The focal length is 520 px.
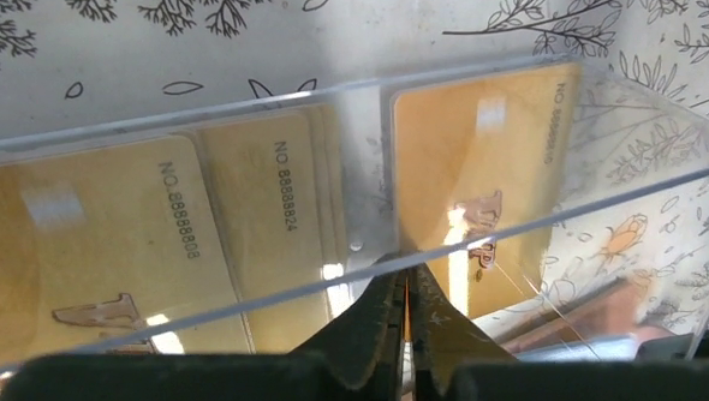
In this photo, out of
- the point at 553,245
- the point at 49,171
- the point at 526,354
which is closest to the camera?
the point at 49,171

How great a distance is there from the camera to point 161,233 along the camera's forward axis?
0.12 meters

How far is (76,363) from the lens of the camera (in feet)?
0.12

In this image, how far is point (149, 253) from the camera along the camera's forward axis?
0.12m

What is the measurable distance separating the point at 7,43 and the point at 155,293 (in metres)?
0.06

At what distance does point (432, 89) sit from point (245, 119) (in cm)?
4.5

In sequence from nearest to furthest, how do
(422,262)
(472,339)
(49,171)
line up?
(472,339), (49,171), (422,262)

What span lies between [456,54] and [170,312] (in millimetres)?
95

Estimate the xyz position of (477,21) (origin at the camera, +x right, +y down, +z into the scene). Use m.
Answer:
(0.030, -0.043, 0.122)

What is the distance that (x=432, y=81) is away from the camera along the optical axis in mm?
127

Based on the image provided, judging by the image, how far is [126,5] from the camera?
3.97 inches

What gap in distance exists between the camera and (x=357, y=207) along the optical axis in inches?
5.35

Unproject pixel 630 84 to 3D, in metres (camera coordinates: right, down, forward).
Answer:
(0.082, -0.035, 0.146)

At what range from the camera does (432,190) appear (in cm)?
13.9

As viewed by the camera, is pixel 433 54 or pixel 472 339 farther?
pixel 433 54

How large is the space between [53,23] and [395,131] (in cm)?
7.2

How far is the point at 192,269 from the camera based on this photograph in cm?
12.9

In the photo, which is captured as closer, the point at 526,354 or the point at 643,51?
the point at 643,51

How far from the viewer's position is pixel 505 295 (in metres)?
0.18

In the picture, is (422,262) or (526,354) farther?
(526,354)

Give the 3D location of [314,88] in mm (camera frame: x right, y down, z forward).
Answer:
(-9, -26, 120)

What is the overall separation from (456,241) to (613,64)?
0.07 m

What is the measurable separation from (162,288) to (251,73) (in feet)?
0.18
